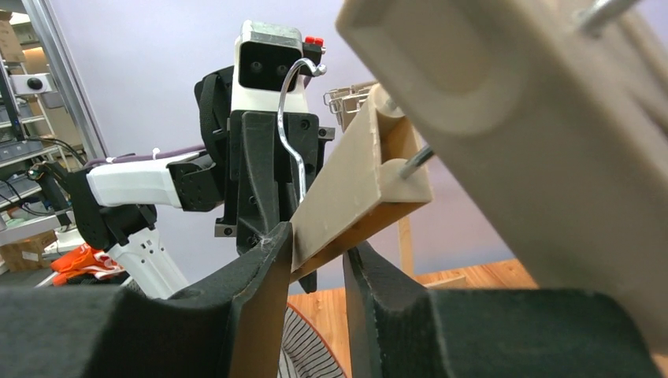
Prompt: In a depth map where nearer surfaces are rendered brighter, which of the metal hook at <313, 70> or the wooden clip at <360, 197> would appear darker?
Response: the metal hook

Prompt: Would a line sliding down from the top of the photo reach the wooden clip at <360, 197> before the metal hook at <313, 70>?
Response: no

